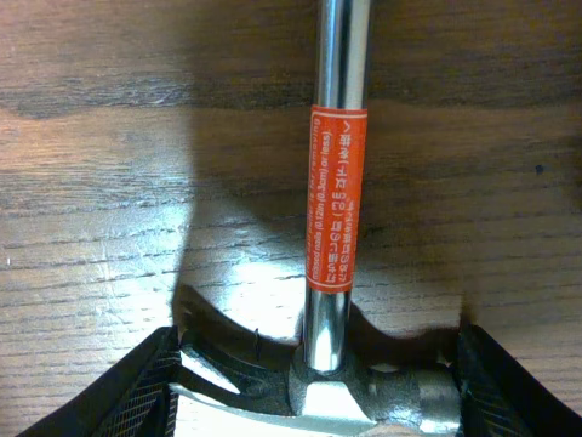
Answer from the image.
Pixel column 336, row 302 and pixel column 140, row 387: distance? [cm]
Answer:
About 3.9 cm
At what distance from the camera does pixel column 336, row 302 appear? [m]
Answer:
About 0.079 m
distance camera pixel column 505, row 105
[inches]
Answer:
About 3.0 in
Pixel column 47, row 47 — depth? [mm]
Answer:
About 75 mm
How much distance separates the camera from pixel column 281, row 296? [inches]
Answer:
About 3.7 in
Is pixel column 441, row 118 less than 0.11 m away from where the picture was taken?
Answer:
Yes
